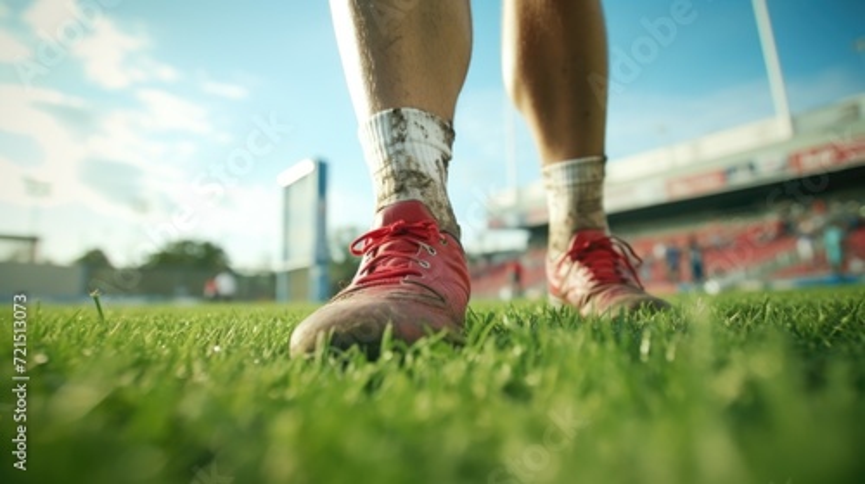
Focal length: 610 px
For this photo, is the point at (585,235) or the red cleat @ (395,287) closer to the camera?
Looking at the point at (585,235) and the red cleat @ (395,287), what sits nearer the lens is the red cleat @ (395,287).
What's the distance from my viewpoint to the white sock @ (410,161)?
The depth of the white sock @ (410,161) is 23.3 inches.
Estimate the real-world distance between the red cleat @ (395,287) and the white sock @ (410,161).
The real-world distance between the red cleat @ (395,287) and the white sock @ (410,161) is approximately 5.3 inches.
Tell me the distance from the viewpoint to the point at (409,12).
From the lens, the point at (409,12) is about 23.5 inches away.
Roughly how far is the point at (443,104) from the point at (585,235) in the actual scene?
Straight-line distance, the point at (443,104) to the point at (585,235): 12.1 inches.
Let me know whether the point at (443,104) is farther from the camera than 10 inches. Return a boolean.
True
